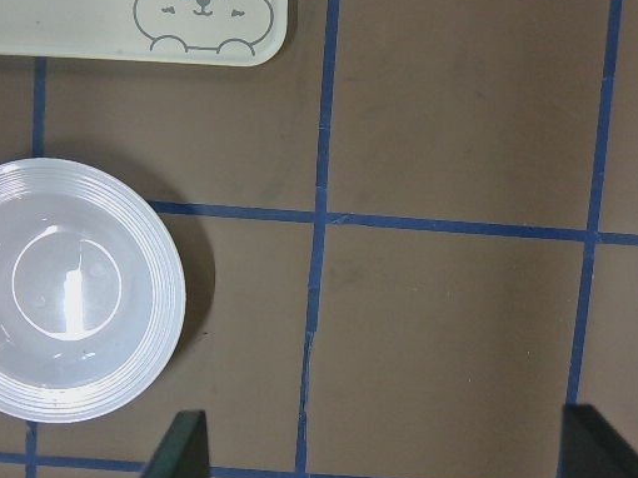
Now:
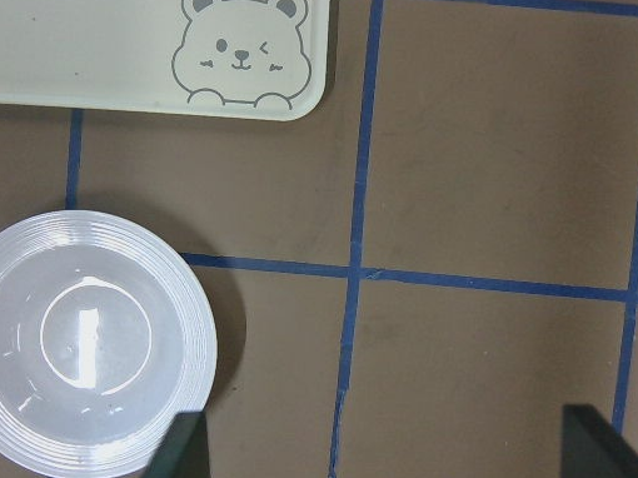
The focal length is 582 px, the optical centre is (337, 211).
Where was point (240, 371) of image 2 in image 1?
[211, 315]
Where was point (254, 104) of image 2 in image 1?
[217, 50]
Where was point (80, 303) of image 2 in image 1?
[50, 252]
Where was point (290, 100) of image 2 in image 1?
[253, 46]
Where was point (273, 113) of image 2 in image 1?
[236, 59]
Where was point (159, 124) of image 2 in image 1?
[122, 72]
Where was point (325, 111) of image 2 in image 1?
[288, 57]
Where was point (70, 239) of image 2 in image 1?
[37, 188]
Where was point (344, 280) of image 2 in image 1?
[310, 225]
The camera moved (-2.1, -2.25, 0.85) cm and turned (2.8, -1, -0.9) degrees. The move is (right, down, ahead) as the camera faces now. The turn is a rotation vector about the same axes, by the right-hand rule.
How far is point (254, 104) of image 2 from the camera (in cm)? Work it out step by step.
Match in image 1: (217, 50)
Lens distortion: small
Without the rotation = (217, 50) rotated by (-2.8, 1, 0.9) degrees = (231, 79)
Disparity in y = 79 − 104 = -25 px
Pixels from centre = 79 − 211 = -132 px
Depth = (focal length × move down − pixels from centre × move ahead) / disparity = (582 × (-2.25) − (-132) × 0.85) / (-25) = (-1309.5 − (-112.2)) / (-25) = -1197.3 / (-25) = 47.9 cm
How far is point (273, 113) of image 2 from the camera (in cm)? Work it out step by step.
Match in image 1: (236, 59)
Lens distortion: small
Without the rotation = (236, 59) rotated by (-2.8, 1, 0.9) degrees = (250, 88)
Disparity in y = 88 − 113 = -25 px
Pixels from centre = 88 − 211 = -123 px
Depth = (focal length × move down − pixels from centre × move ahead) / disparity = (582 × (-2.25) − (-123) × 0.85) / (-25) = (-1309.5 − (-104.55)) / (-25) = -1204.95 / (-25) = 48.2 cm
